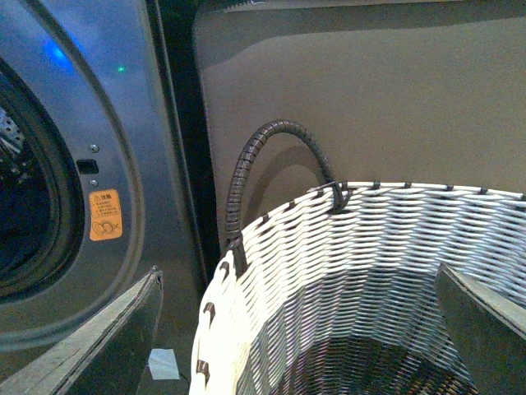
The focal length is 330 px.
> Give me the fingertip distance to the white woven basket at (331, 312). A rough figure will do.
about 37 centimetres
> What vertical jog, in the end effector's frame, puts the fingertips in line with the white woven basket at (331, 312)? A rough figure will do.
down by 28 centimetres
